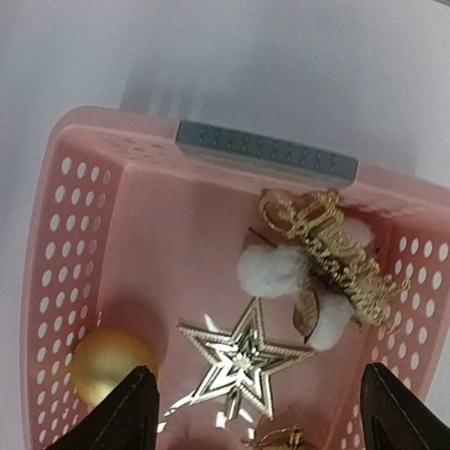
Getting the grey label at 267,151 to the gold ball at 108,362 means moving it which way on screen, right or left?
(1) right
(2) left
(2)
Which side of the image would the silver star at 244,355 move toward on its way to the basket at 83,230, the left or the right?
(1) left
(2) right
(1)
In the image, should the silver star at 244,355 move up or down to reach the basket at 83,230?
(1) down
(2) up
(2)
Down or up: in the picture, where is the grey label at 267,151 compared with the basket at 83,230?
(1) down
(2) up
(2)
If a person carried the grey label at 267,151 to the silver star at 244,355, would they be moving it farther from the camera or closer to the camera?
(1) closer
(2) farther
(2)
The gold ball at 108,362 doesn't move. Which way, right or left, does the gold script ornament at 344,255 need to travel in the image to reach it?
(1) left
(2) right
(1)
